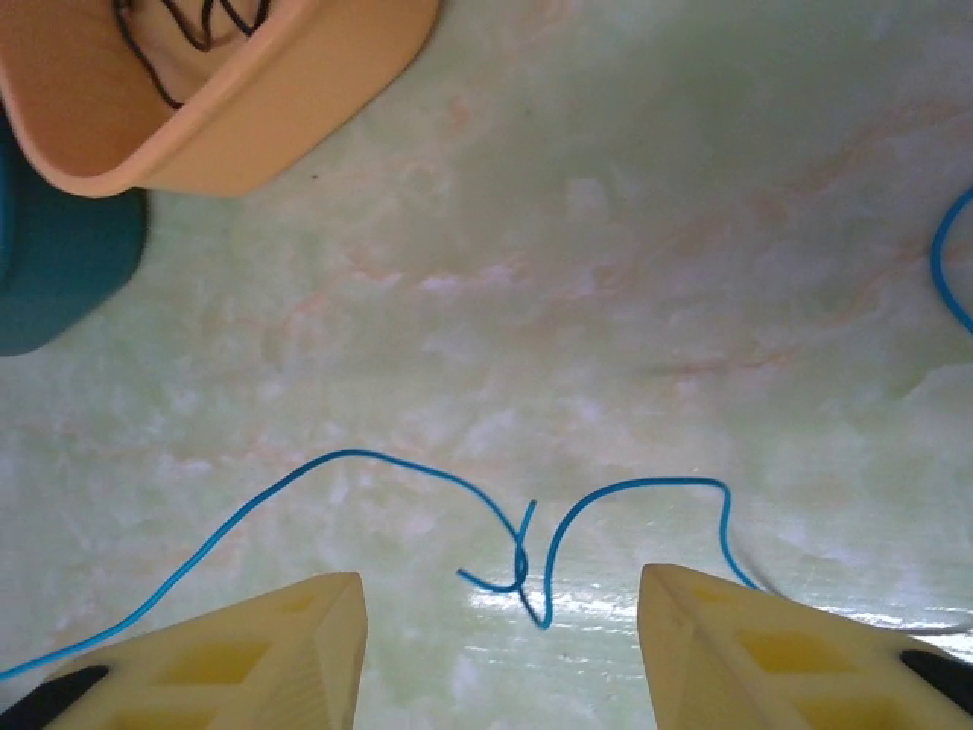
To move the teal bin at (69,247) off the picture by the shortest route, should it be slid right or left?
Answer: left
If the left half of the photo were blacked out, could you still see the part of the teal bin at (69,247)?
Answer: no
